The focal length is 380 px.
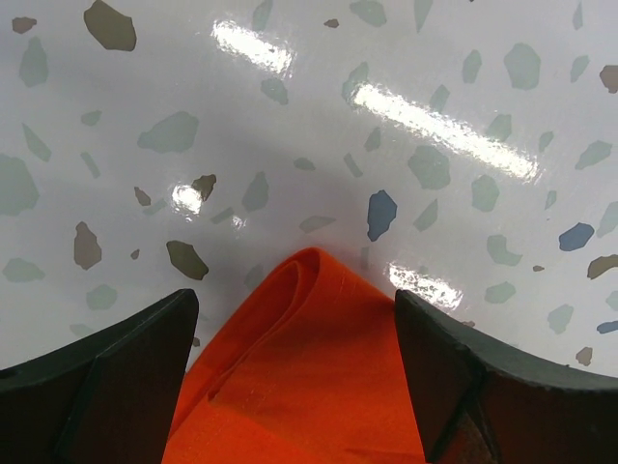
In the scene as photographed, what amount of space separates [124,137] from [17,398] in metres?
0.112

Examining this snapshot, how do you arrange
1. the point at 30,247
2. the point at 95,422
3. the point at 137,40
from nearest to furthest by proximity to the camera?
the point at 95,422 < the point at 137,40 < the point at 30,247

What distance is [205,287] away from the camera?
166mm

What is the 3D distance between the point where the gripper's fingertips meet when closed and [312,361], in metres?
0.034

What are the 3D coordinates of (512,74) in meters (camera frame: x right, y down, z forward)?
(0.076, -0.062, 0.143)

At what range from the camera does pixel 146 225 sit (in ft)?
0.513

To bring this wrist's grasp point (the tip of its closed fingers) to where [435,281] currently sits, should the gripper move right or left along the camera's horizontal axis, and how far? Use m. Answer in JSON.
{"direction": "right", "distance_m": 0.062}

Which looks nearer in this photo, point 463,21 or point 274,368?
point 463,21

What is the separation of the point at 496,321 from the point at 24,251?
21.3cm

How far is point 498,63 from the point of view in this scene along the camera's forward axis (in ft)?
0.465

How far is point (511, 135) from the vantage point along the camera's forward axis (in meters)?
0.150

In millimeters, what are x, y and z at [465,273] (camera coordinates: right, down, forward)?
(68, 17, 168)

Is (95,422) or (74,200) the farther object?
(74,200)

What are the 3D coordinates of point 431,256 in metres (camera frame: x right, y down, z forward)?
(0.051, 0.009, 0.165)

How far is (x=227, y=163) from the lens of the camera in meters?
0.150

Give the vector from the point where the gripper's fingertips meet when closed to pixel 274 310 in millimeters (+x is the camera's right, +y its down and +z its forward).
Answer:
(-10, 9, 16)

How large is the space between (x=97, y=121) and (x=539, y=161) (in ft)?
0.582

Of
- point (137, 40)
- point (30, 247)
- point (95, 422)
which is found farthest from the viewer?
point (30, 247)

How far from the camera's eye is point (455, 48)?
0.458 feet

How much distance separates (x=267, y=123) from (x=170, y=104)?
3.7 cm

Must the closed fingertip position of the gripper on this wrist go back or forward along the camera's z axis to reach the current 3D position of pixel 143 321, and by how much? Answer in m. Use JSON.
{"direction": "back", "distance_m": 0.042}

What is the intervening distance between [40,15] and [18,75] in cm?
2.3

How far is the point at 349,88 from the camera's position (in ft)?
0.468

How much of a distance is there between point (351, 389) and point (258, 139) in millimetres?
114

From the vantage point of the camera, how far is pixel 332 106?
145mm

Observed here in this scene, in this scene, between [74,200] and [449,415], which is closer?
[449,415]

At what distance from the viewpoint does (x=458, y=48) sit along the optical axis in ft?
0.459
